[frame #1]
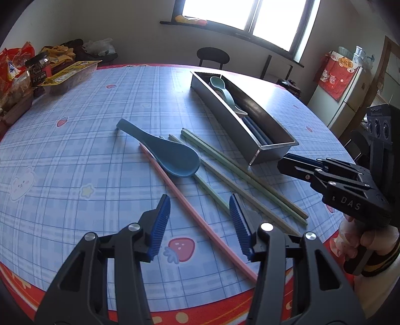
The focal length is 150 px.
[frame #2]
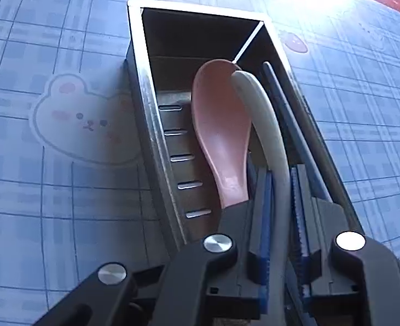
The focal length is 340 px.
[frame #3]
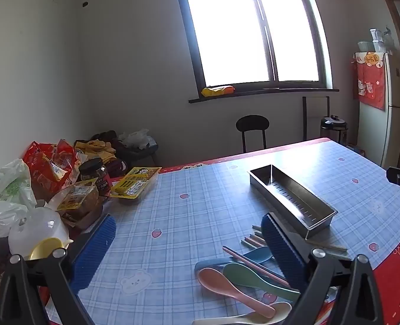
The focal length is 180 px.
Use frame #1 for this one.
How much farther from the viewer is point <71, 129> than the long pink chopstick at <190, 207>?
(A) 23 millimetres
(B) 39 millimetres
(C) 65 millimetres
(B)
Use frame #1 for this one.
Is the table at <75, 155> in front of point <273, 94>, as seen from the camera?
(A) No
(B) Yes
(B)
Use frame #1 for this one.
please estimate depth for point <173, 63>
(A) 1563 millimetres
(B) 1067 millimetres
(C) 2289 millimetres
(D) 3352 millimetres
(B)
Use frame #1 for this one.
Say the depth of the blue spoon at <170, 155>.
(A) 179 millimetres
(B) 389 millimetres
(A)
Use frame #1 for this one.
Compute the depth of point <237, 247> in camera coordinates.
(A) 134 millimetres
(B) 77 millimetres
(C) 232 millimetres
(A)
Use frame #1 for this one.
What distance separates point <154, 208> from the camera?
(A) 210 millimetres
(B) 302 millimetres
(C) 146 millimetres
(C)
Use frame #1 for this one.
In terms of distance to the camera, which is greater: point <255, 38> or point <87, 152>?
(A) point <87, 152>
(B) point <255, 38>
(B)
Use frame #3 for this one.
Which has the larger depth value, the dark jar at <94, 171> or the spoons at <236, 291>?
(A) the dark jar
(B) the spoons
(A)
